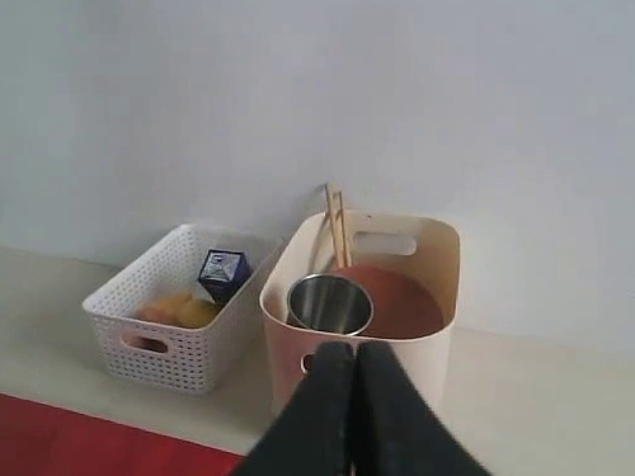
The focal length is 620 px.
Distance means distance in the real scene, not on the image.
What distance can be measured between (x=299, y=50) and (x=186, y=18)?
13.5 centimetres

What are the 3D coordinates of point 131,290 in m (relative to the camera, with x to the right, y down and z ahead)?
(-0.213, 0.059, 0.738)

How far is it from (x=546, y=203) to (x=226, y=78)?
1.254 feet

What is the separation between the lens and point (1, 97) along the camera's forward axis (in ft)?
2.784

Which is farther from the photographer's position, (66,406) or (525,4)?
(66,406)

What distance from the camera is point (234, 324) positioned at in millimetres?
682

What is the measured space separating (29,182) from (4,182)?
46mm

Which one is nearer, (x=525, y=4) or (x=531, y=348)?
(x=525, y=4)

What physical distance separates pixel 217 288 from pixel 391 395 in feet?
2.053

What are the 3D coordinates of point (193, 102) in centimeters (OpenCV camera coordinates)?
(-14.7, -16.2, 74.9)

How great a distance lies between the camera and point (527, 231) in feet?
2.227

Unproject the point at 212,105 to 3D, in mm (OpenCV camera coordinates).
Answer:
(-124, -156, 743)

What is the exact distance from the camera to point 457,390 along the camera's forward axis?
2.175ft

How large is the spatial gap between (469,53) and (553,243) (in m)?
0.226

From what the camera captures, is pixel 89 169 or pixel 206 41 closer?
pixel 206 41

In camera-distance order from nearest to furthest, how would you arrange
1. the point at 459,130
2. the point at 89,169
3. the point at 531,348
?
the point at 459,130
the point at 531,348
the point at 89,169

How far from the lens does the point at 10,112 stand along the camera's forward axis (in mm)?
857

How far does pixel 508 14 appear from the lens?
22.76 inches

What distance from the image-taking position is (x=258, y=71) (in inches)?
27.55

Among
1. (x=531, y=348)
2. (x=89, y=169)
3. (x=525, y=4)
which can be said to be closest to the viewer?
(x=525, y=4)

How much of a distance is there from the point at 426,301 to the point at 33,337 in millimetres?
469

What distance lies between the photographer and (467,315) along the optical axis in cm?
75.8

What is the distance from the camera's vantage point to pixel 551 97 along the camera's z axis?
0.601 metres
